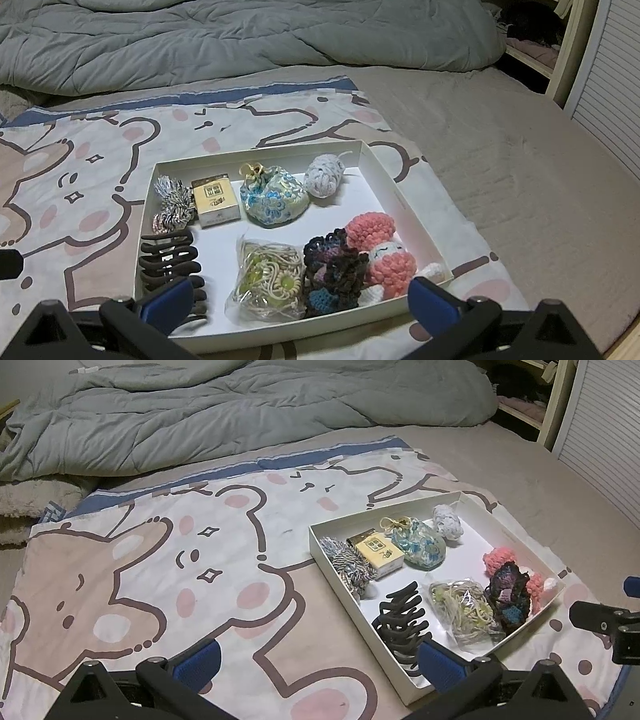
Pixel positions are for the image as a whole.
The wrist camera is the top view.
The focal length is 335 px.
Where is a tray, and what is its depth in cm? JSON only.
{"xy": [400, 196], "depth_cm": 41.5}
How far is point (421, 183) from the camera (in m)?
0.482
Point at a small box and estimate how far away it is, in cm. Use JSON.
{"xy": [216, 201], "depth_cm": 41.9}
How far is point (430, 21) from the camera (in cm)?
95.3
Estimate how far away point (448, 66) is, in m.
0.946
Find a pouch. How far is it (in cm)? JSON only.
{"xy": [274, 196], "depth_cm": 42.2}
